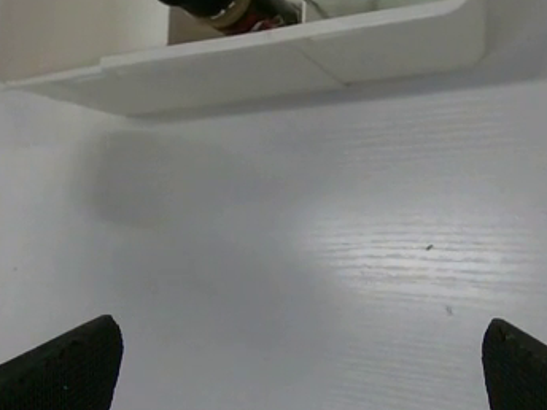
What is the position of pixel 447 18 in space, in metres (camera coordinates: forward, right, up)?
(0.263, 0.073, 0.078)

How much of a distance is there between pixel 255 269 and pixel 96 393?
0.853 feet

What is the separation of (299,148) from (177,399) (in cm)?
18.3

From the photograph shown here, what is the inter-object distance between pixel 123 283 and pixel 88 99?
0.127m

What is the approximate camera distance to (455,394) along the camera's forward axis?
31.9 cm

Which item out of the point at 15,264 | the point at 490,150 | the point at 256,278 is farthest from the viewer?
the point at 15,264

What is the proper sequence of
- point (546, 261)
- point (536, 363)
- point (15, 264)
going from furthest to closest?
point (15, 264) > point (546, 261) > point (536, 363)

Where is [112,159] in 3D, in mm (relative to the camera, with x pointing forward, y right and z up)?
(467, -116, 32)

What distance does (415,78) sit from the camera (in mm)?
356

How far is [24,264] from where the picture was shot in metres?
0.501

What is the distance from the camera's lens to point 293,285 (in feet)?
1.238

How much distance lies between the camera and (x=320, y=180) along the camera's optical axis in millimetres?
378

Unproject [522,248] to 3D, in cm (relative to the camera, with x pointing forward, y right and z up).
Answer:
(31.3, 12.9, -2.2)

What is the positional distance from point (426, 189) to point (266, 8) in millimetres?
129

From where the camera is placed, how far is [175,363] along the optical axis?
414 millimetres

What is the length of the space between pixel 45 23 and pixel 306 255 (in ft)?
0.754

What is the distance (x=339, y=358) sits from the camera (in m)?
0.355

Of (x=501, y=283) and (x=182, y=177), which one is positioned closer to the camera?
(x=501, y=283)

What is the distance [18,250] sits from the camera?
0.506 metres

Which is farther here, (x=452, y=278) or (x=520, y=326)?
(x=452, y=278)

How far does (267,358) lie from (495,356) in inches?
10.24

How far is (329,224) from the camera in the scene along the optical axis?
0.370 meters

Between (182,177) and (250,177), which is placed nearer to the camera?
(250,177)
